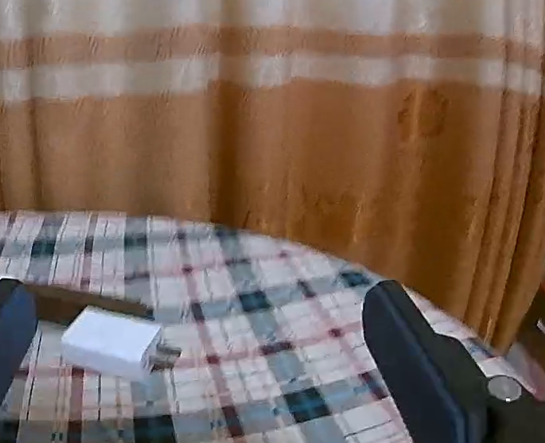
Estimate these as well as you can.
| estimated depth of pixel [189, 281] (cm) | 37.3 |
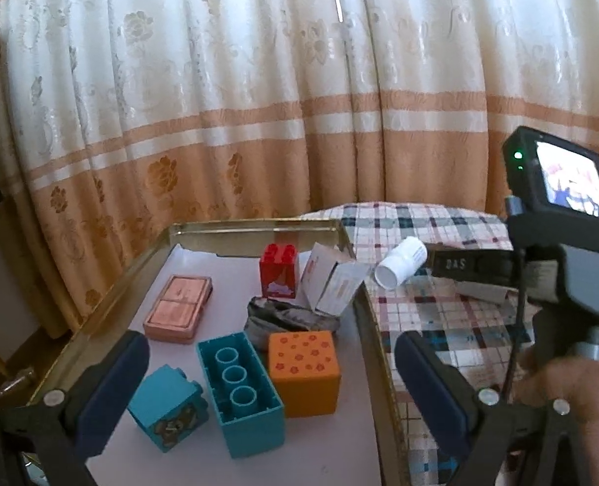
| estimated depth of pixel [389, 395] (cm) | 13.8 |
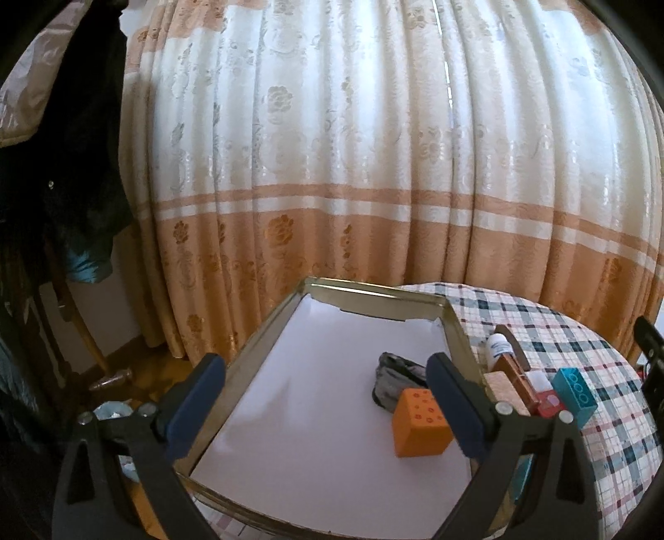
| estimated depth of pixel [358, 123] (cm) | 49.3 |
